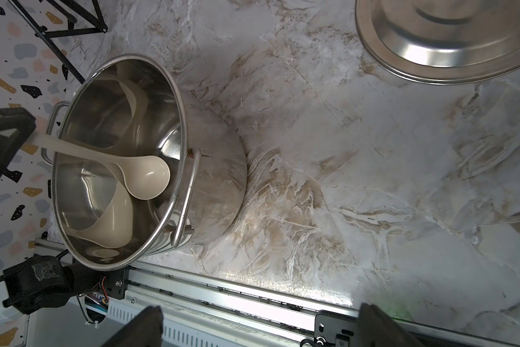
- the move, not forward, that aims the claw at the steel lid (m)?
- Right: 0.221 m, then up: 0.127 m
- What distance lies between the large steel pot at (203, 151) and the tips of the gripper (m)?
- 0.200 m
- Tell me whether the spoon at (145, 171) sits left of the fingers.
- Yes
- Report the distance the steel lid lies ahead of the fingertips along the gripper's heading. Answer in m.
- 0.274 m
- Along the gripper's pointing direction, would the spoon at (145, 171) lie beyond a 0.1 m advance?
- Yes
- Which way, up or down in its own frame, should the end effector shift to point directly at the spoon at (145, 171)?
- Down
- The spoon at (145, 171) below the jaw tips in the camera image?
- No
